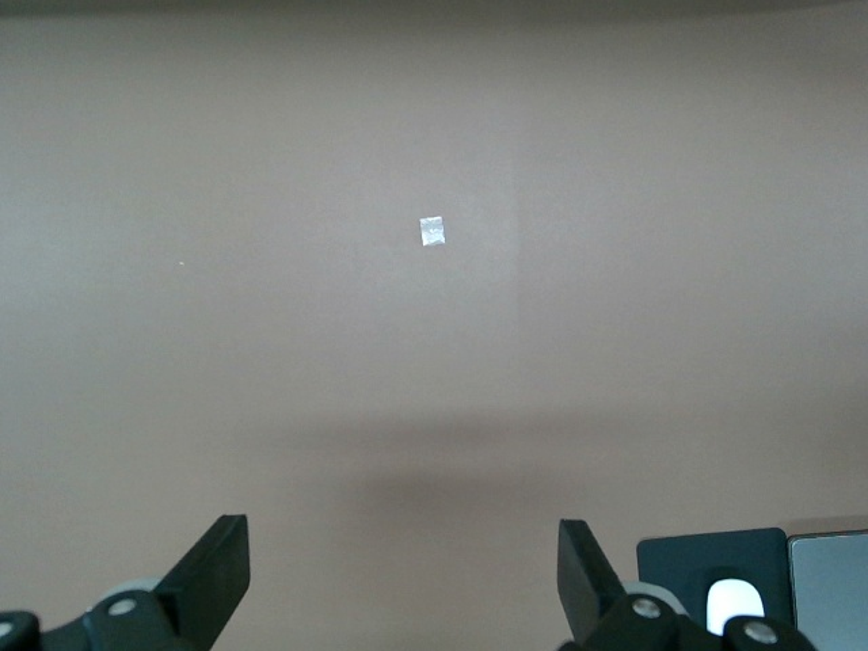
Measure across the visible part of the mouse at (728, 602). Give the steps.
Real size ≈ 5.8 cm
Opposite edges: (707, 612), (757, 590)
Size in pixels = √((757 − 707)² + (612 − 590)²) = 55 px
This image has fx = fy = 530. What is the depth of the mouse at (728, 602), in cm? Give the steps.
Depth = focal length × real size ÷ size in pixels = 530 × 5.8 ÷ 55 = 55.9 cm
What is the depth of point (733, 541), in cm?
57.3
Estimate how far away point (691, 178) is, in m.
0.557
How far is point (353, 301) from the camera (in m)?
0.577
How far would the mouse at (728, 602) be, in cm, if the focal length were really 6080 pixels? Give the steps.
Depth = focal length × real size ÷ size in pixels = 6080 × 5.8 ÷ 55 = 641.2 cm
